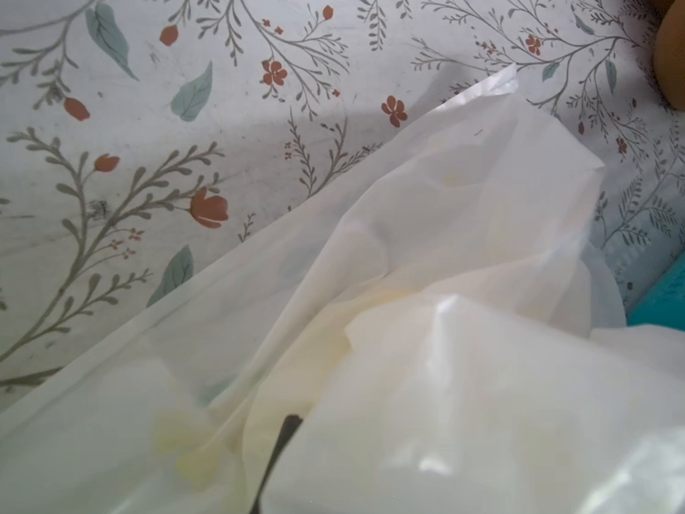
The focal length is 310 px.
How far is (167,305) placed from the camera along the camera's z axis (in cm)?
11.6

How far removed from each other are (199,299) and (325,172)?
0.081 metres

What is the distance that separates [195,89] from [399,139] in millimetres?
106

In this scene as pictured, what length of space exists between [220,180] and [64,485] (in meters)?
0.117

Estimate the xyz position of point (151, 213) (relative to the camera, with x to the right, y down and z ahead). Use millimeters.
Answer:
(-79, -17, 119)

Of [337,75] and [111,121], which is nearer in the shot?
[111,121]

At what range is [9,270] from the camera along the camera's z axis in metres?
0.098

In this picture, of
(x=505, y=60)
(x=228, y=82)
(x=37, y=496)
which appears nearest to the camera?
(x=37, y=496)

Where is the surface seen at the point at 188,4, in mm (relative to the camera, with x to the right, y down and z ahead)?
(-73, -111, 137)

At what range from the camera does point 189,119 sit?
0.426ft

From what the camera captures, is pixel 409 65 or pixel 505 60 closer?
pixel 409 65

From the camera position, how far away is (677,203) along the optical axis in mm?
289

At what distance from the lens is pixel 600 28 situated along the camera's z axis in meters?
0.284

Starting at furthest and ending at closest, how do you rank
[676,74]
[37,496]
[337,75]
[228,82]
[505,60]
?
[676,74] → [505,60] → [337,75] → [228,82] → [37,496]

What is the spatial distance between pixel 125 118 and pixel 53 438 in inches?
4.53

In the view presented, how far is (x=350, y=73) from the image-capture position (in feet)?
0.546

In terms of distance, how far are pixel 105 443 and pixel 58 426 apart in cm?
1.7

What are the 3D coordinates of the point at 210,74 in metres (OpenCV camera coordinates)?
(-0.062, -0.080, 0.137)

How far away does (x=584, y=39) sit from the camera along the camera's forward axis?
0.271 m

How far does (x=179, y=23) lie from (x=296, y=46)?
55mm

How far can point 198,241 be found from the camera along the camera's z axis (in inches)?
4.89

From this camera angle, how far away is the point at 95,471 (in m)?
0.097

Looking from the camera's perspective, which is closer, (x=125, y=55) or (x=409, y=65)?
(x=125, y=55)
